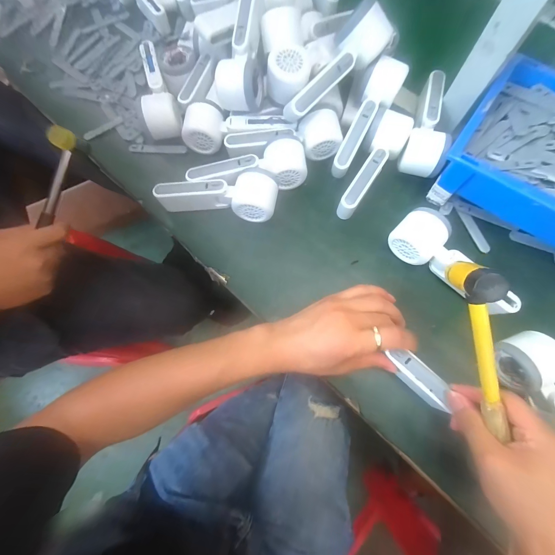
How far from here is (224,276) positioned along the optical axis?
383 mm

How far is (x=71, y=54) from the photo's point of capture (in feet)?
1.62

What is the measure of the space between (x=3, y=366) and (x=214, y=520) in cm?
40.6

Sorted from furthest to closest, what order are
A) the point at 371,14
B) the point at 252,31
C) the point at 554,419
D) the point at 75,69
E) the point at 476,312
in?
the point at 75,69
the point at 252,31
the point at 371,14
the point at 554,419
the point at 476,312

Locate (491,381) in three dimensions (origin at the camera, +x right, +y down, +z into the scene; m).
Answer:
(0.190, 0.092, 0.240)

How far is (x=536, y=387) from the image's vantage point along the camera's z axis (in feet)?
0.94

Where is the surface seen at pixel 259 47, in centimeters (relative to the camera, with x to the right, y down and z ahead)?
(-2.6, -33.3, 40.1)

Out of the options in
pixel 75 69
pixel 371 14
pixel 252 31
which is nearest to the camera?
pixel 371 14

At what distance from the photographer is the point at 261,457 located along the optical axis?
0.44 metres

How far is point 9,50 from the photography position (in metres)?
0.50

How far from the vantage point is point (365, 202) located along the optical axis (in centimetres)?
40.1

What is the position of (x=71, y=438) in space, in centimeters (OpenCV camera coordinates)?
(-19.7, 15.4, 26.1)

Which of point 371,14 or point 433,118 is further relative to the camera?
point 433,118

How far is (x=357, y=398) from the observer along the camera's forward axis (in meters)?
0.34

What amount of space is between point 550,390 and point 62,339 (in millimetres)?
697

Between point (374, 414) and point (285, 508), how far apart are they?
0.20m

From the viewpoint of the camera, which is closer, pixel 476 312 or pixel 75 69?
pixel 476 312

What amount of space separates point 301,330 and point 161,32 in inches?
23.28

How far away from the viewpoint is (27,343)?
44.9cm

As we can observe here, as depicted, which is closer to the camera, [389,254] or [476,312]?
[476,312]

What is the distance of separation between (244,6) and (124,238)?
103.5 cm

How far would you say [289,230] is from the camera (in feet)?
1.30

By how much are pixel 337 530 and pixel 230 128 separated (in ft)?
1.97
